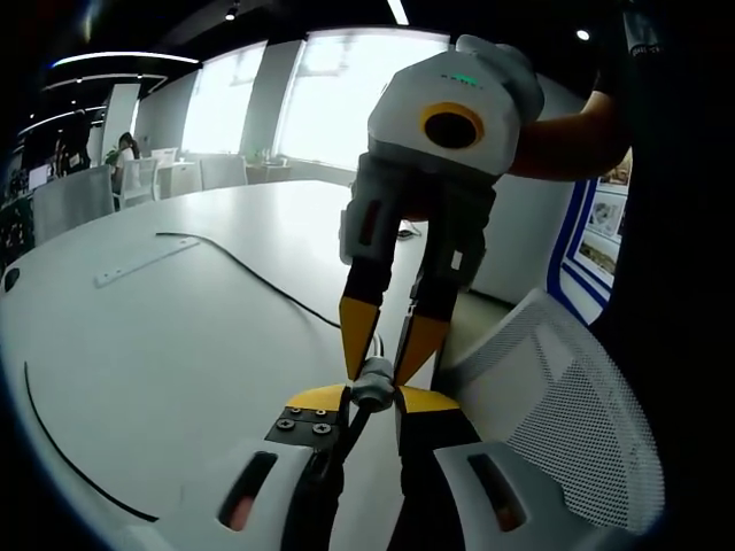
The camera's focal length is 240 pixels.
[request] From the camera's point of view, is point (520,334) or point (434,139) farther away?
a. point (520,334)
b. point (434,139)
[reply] a.
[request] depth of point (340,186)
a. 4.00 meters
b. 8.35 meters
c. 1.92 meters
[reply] c.
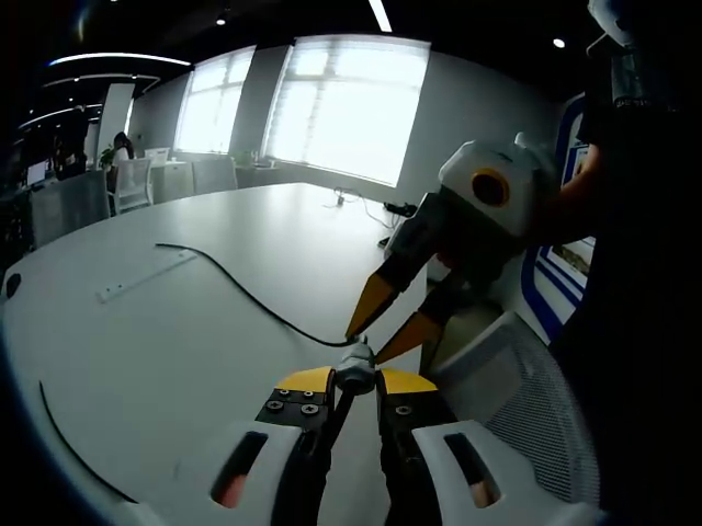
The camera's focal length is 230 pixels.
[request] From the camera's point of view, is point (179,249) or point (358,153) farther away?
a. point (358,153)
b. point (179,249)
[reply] a.
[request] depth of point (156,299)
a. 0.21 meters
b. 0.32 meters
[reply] b.
